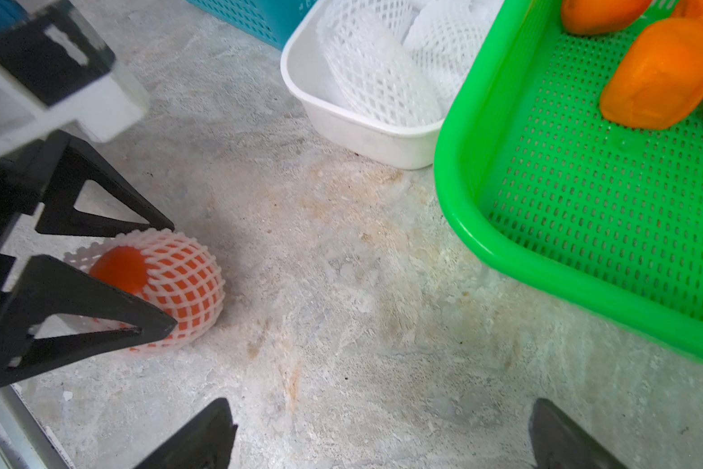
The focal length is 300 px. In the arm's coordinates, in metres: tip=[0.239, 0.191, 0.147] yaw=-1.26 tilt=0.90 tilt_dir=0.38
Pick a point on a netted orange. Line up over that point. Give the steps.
Netted orange: pixel (183, 280)
Spot straight below the gripper: (392, 399)
Gap right in the picture ~ -0.143 m
Gap up in the picture ~ 0.068 m
Picture right, in the arm's axes = (cos(yaw), sin(yaw)) = (cos(-1.26), sin(-1.26)) = (0.306, -0.952)
Picture up, in the arm's axes = (-sin(yaw), cos(yaw)) = (0.952, 0.306)
Move = gap right * picture right + gap up * picture up = -0.143 * (0.306, -0.952) + 0.068 * (0.952, 0.306) = (0.021, 0.157) m
New position = tip + move = (0.239, 0.191) + (0.021, 0.157) = (0.260, 0.348) m
Length of the move = sqrt(0.021**2 + 0.157**2) = 0.158 m
Already lined up (within 0.02 m)? 0.158 >= 0.02, so no
